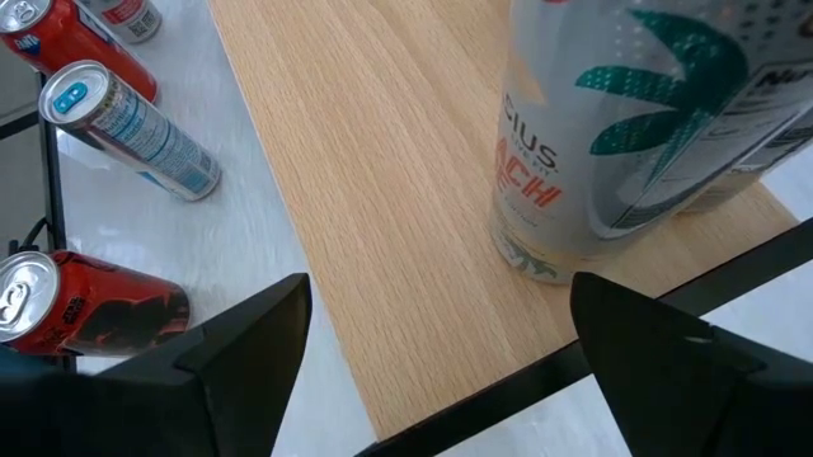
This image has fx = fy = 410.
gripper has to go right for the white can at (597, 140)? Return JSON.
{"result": true}
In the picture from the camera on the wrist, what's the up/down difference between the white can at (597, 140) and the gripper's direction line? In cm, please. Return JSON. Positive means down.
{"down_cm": -4.4}
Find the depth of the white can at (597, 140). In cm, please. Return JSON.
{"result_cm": 8.0}
